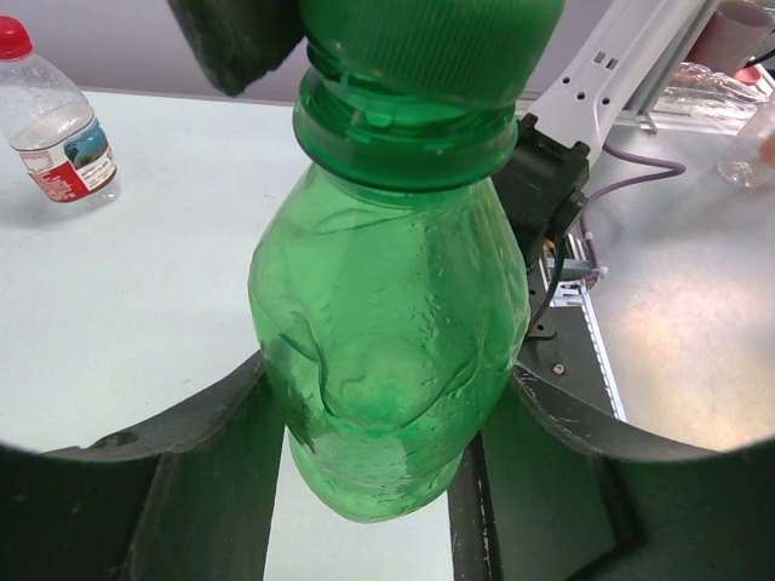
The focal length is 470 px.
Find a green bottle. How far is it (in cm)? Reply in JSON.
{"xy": [389, 289], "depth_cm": 8.1}
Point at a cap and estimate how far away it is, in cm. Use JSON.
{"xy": [469, 53], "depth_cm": 5.4}
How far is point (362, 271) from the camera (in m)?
0.080
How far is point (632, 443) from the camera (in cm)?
7.2
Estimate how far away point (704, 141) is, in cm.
65.8
